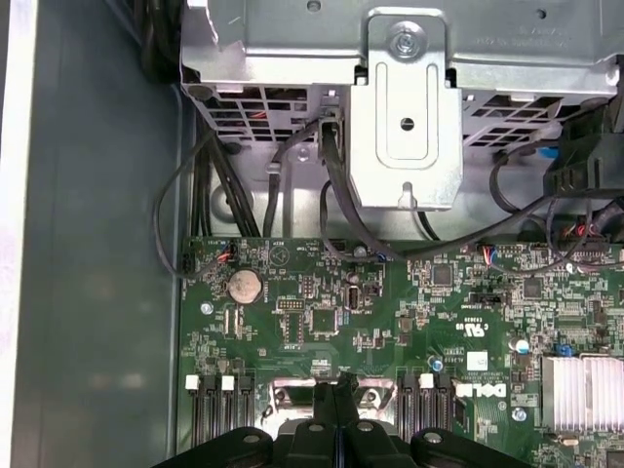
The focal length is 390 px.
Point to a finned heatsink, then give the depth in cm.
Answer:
[580, 391], 23.5 cm

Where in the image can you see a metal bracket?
(405,108)

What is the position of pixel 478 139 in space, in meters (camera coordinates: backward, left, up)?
(-0.240, -0.105, 0.062)

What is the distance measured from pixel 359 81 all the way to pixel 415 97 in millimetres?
26

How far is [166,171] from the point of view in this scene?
0.716ft

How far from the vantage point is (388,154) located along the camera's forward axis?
165 mm

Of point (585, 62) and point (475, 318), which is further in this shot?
point (475, 318)

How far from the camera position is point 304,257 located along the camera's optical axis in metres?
0.244

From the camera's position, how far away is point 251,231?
0.255m

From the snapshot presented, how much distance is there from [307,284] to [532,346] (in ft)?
0.488

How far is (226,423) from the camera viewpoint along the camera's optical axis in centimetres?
23.3

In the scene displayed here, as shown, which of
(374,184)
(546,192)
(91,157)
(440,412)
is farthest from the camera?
(440,412)

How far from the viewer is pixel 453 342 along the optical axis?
9.56 inches

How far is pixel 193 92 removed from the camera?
175 millimetres

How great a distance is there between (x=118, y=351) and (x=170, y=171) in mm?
106

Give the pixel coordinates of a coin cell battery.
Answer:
[245,285]

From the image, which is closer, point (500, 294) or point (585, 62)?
point (585, 62)

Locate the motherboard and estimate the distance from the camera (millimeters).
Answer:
(409, 312), 243 millimeters

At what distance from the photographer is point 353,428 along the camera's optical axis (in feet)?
0.356

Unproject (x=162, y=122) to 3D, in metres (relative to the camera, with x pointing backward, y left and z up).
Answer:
(-0.212, 0.082, 0.065)

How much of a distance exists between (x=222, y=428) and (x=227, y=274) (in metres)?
0.093
